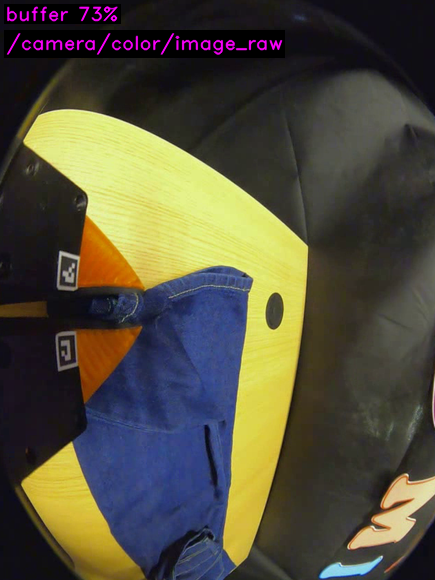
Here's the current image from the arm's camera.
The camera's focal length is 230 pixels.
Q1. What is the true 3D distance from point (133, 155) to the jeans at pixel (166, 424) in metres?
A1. approx. 0.243 meters

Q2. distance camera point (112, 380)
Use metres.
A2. approx. 0.140 meters

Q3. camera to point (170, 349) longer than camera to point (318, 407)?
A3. no

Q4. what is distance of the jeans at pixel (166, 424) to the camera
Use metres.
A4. approx. 0.166 meters

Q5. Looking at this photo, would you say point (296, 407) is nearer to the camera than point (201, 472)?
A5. no

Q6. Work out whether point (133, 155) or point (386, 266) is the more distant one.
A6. point (386, 266)

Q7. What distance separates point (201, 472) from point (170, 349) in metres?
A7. approx. 0.181 meters

